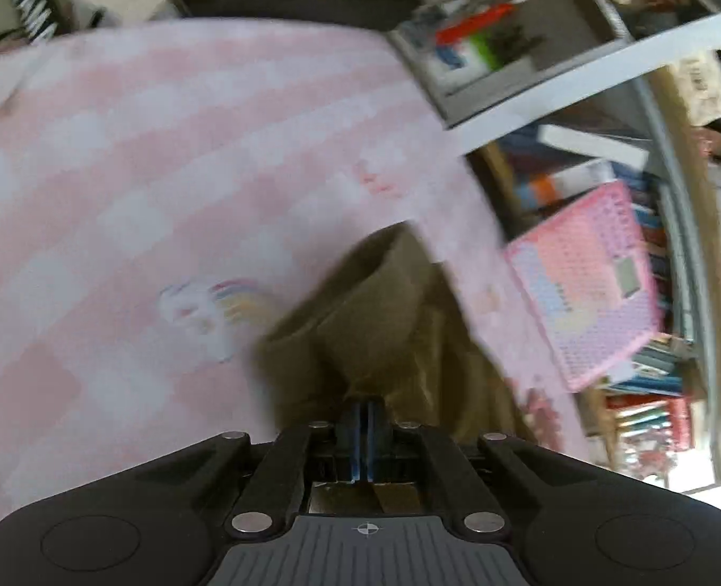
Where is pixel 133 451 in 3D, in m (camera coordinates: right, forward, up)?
(-0.086, 0.123, -0.058)

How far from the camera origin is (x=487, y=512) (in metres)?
0.059

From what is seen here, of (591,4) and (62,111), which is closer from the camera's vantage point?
(62,111)

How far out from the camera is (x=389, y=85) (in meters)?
0.406

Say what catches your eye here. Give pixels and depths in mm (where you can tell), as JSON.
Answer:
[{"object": "pink perforated board", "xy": [591, 289], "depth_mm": 526}, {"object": "olive-brown garment", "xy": [368, 316]}]

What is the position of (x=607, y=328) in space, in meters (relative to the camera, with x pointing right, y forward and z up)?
(0.398, 0.553, -0.053)

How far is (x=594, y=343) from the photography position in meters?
0.564

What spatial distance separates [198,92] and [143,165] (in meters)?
0.068

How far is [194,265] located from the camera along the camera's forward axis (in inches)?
6.72

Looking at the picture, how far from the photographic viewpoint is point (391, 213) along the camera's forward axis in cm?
31.7

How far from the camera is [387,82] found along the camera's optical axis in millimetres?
404

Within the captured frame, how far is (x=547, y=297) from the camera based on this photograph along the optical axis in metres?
0.531

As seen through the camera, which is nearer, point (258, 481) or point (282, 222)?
point (258, 481)

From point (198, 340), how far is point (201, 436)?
0.135 ft

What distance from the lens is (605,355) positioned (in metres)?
0.575

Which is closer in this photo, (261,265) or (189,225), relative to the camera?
(189,225)

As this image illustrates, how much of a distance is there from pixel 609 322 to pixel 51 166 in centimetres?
68.7

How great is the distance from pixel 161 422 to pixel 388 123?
1.103 feet
